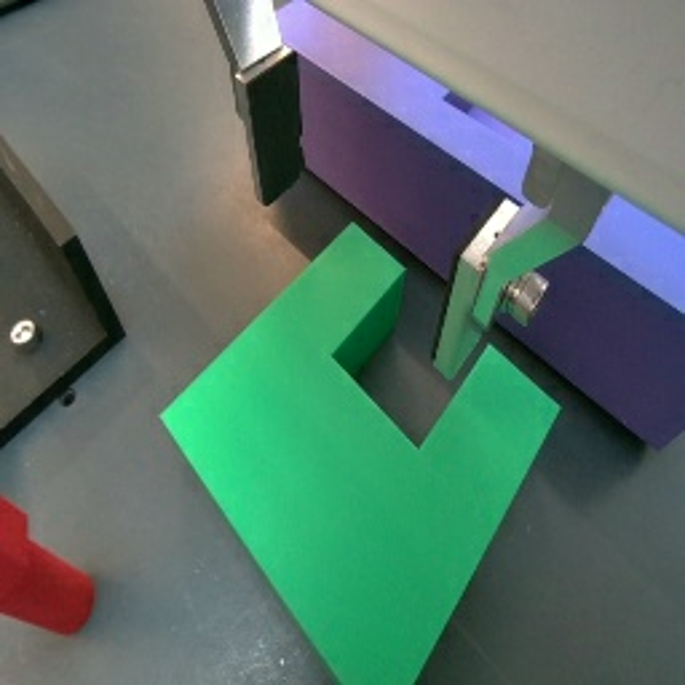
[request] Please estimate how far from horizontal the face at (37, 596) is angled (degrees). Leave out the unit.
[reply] 86
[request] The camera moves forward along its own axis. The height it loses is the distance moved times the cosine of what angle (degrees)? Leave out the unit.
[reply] 35
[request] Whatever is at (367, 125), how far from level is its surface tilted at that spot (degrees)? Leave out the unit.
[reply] 90
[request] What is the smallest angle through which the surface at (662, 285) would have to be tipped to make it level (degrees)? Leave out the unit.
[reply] 1
